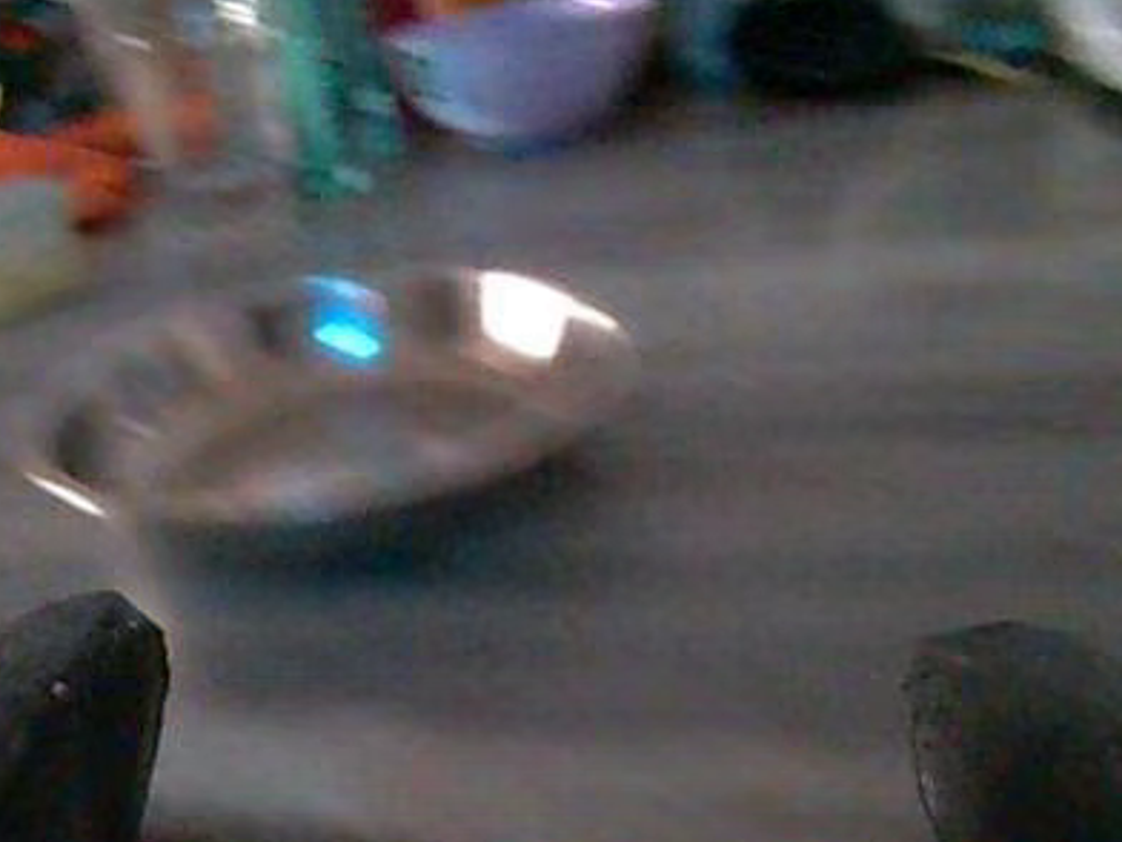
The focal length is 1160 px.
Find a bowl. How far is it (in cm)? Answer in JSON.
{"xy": [313, 410], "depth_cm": 31.1}
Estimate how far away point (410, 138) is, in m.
0.635
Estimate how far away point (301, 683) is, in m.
0.216
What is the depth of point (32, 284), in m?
0.478
